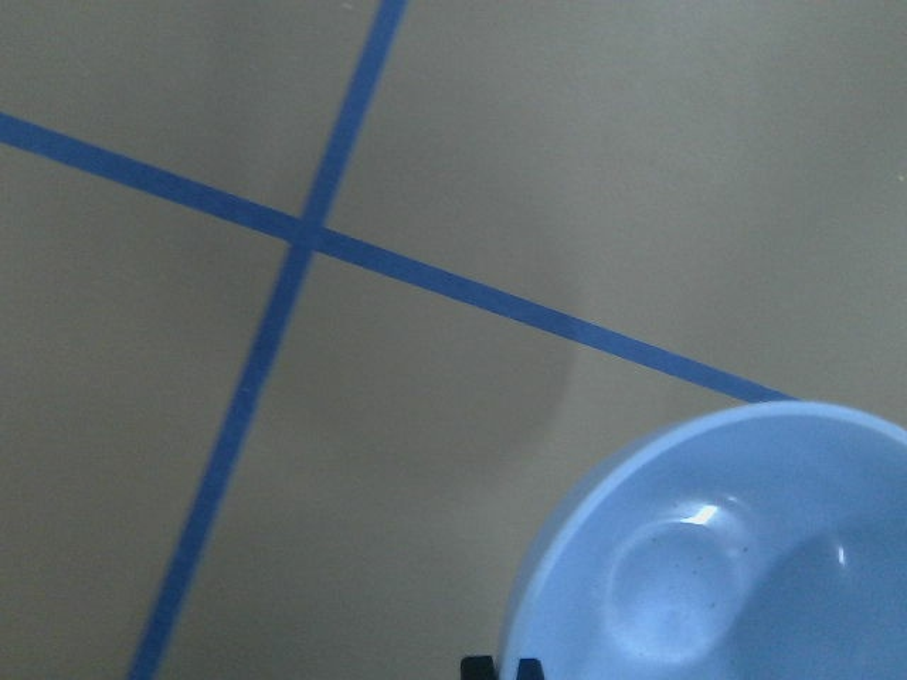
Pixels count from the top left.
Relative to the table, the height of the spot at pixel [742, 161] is 0.0 centimetres.
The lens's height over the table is 26.3 centimetres.
